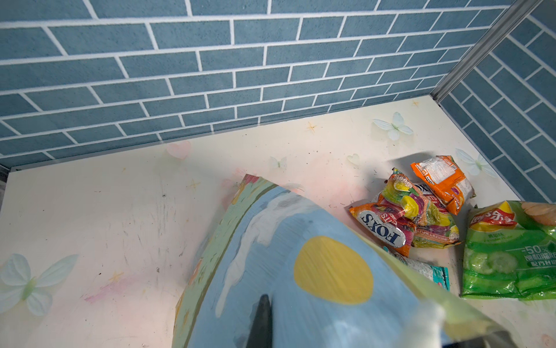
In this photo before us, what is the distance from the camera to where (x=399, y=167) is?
1.647 ft

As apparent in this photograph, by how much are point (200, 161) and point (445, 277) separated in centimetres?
54.6

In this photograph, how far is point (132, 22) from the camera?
0.281 m

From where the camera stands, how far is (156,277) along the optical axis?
33.7 centimetres

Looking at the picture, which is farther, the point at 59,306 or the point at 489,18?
the point at 489,18

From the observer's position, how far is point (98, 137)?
417 millimetres

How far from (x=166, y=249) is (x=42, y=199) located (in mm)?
259

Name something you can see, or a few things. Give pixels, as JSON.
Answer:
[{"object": "paper bag", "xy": [255, 241]}, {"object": "green packet", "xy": [508, 256]}]

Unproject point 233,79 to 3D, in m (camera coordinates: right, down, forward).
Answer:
(-0.077, -0.214, 0.403)

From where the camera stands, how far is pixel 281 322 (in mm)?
72

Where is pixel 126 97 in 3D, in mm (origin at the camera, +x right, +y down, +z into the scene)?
(-269, -163, 365)

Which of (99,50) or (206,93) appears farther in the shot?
(206,93)

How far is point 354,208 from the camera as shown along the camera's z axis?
16.53 inches

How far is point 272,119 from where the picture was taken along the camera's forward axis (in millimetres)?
538

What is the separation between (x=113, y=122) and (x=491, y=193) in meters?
0.908

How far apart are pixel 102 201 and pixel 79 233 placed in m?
0.062

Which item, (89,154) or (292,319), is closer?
(292,319)

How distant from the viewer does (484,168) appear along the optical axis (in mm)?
538
